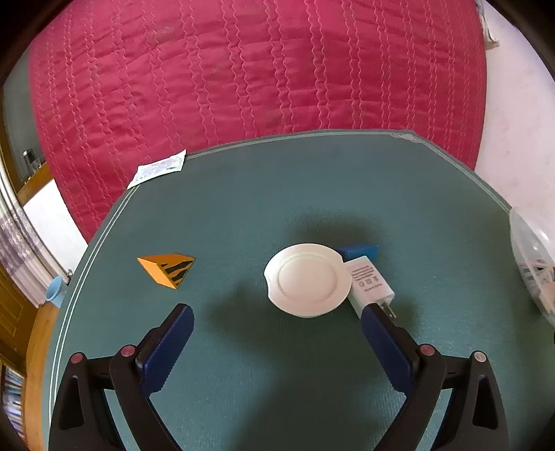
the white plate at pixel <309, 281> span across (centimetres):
6.1
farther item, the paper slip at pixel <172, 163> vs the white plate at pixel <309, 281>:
paper slip
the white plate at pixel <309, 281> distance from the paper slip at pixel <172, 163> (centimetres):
43.5
